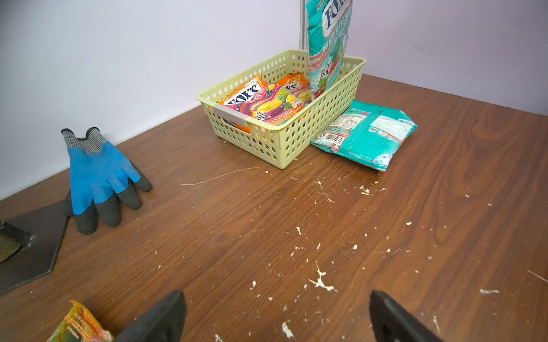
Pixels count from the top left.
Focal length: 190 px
**Question:** So which is further, pixel (138, 118) or pixel (461, 240)?
**Answer:** pixel (138, 118)

**Question:** Nearer to camera: pixel (448, 46), or pixel (120, 229)?
**Answer:** pixel (120, 229)

**Question:** What distance separates pixel (132, 253) from the camera in millimetres?
**Answer:** 262

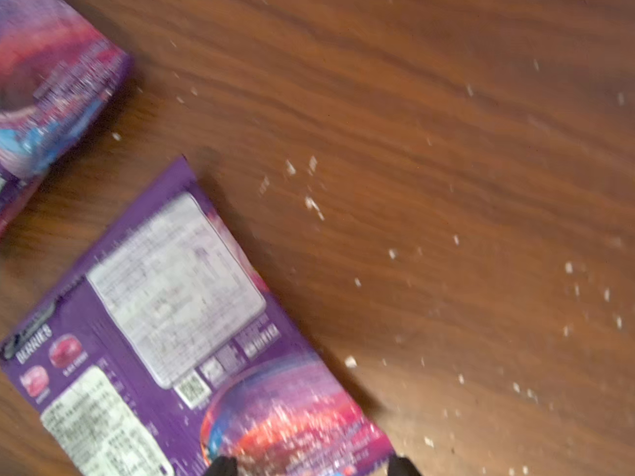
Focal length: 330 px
**Question:** Nearer to camera: pixel (299, 0), or pixel (232, 386)?
**Answer:** pixel (232, 386)

**Question:** What distance separates pixel (309, 156) from the camera in millimetres?
**Answer:** 160

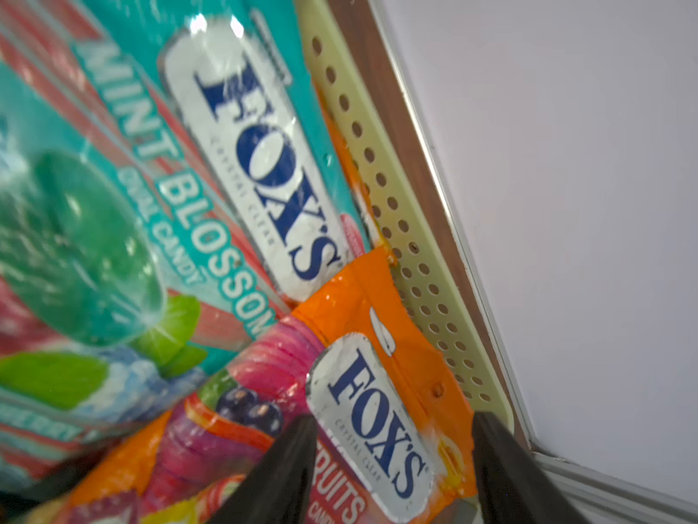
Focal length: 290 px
**Question:** Nearer to camera: pixel (66, 258), or pixel (227, 458)?
**Answer:** pixel (66, 258)

**Question:** What distance separates pixel (548, 208) from the camera in millimetres?
**Answer:** 250

